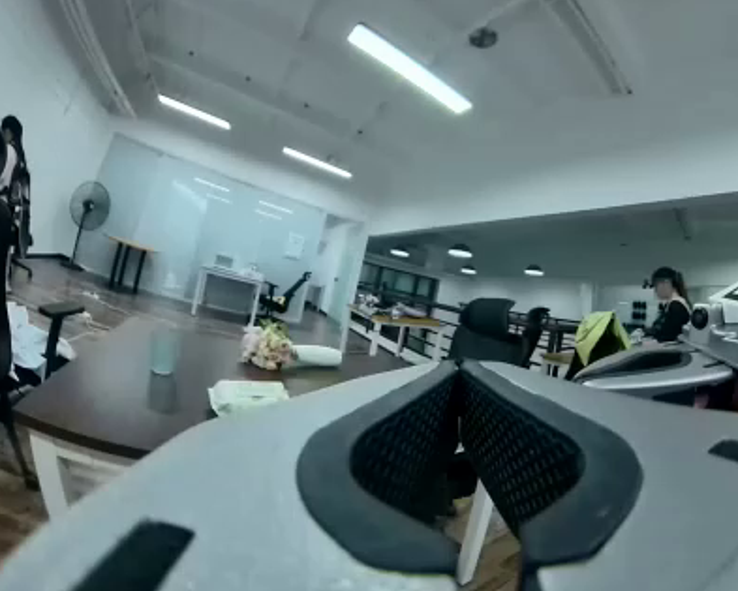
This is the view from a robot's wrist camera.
Relative to pixel <583, 55>, pixel <186, 242> is further back by 3.41 m.
For pixel <498, 173> versus pixel <239, 160>, the deeper object is pixel <239, 160>.
The distance from the camera to pixel <372, 396> comes out to 0.09 m.
From the lens, pixel <521, 92> is about 2.34 m away.
